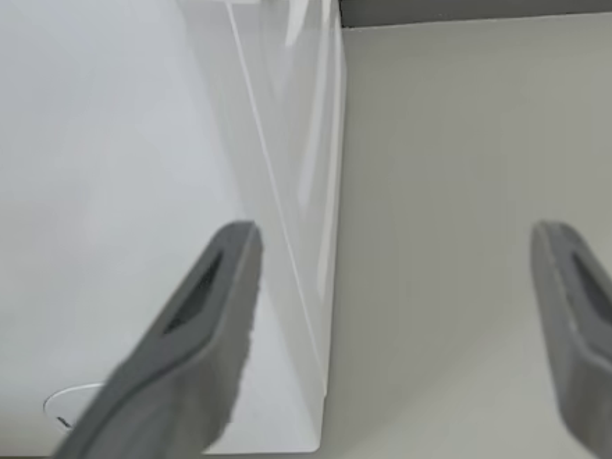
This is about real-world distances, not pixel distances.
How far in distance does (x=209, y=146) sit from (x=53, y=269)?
11.7 centimetres

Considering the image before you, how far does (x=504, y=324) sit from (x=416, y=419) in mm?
113

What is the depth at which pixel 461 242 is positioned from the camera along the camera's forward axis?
63.4 cm

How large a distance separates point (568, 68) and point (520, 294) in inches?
13.22

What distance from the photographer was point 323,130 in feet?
1.95

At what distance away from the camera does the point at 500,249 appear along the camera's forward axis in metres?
0.62

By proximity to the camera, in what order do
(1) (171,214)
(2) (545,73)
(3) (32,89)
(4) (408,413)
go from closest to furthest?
(3) (32,89) → (1) (171,214) → (4) (408,413) → (2) (545,73)

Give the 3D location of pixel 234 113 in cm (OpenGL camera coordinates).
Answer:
(-3.0, 4.9, -28.8)

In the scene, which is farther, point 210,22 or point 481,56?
point 481,56

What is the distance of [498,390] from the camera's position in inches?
20.87

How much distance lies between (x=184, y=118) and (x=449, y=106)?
556mm

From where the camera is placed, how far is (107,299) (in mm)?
358

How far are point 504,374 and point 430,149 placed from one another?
27.7 cm

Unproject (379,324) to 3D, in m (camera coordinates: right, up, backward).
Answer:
(0.063, -0.082, -0.591)

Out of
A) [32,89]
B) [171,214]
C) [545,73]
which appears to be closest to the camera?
[32,89]

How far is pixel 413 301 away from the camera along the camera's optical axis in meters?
0.60

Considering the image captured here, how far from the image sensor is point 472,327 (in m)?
0.57

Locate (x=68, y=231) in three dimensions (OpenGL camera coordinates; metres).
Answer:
(-0.105, 0.000, -0.317)

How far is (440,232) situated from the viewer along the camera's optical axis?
64.8 centimetres

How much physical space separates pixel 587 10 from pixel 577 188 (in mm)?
319

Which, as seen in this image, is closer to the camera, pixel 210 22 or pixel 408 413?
pixel 210 22

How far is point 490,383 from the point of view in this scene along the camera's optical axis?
1.760 feet

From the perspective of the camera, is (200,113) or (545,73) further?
(545,73)
